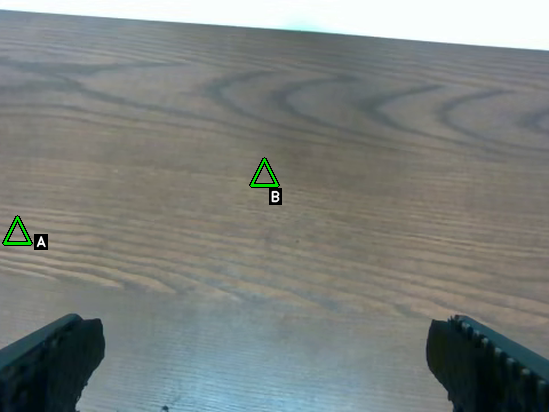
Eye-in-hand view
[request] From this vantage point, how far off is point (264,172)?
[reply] 446 mm
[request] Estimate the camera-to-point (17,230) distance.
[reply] 429 mm
